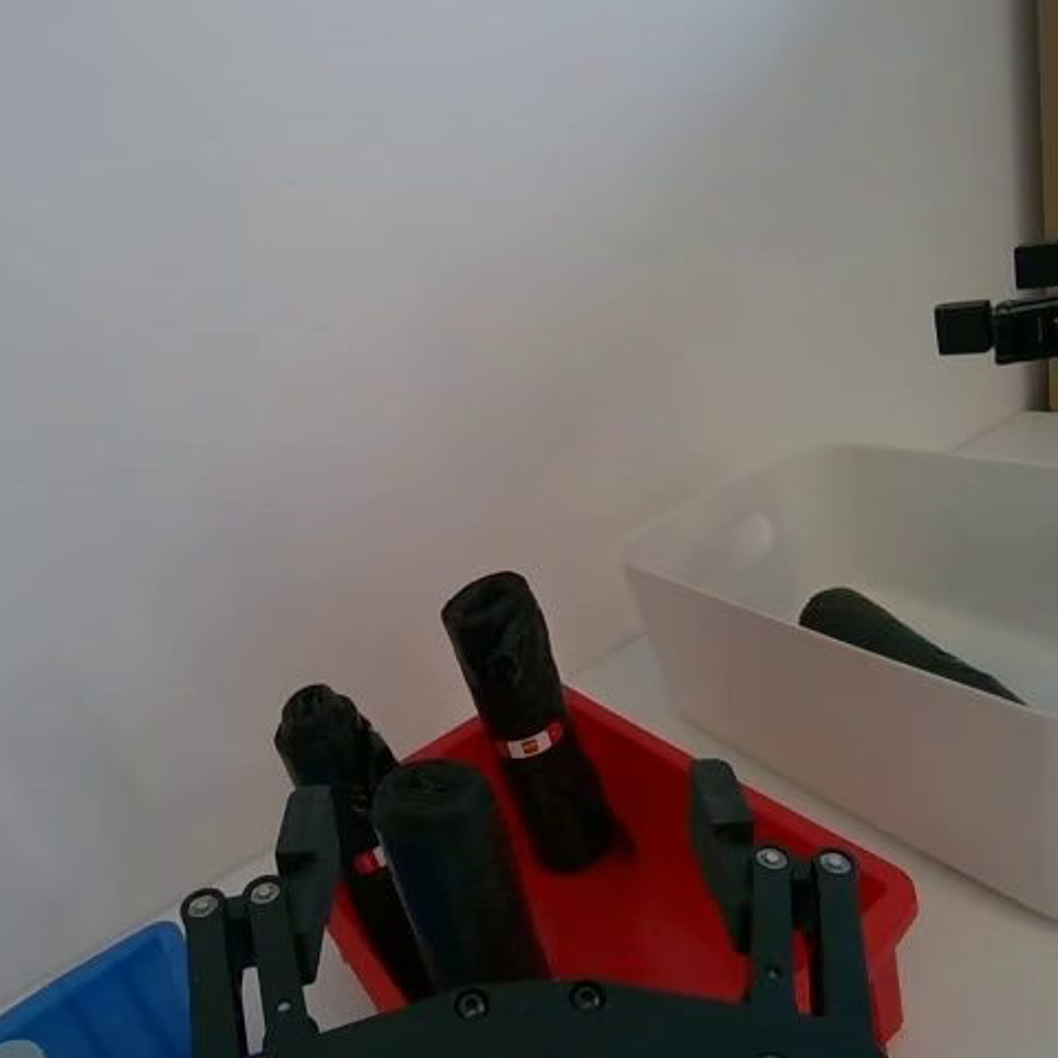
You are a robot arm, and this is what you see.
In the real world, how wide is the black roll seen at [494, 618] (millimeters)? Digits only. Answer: 37
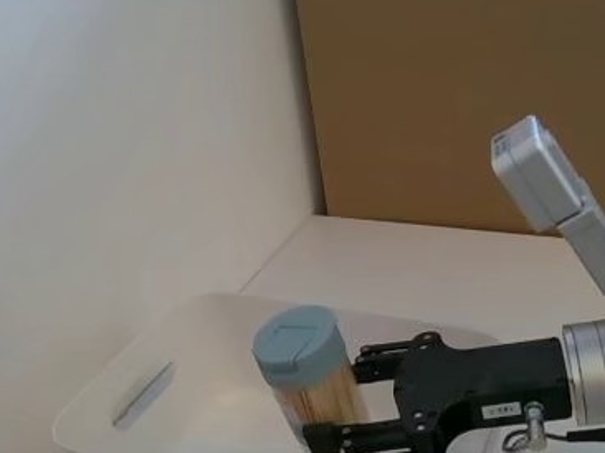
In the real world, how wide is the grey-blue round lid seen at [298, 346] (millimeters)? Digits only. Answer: 48
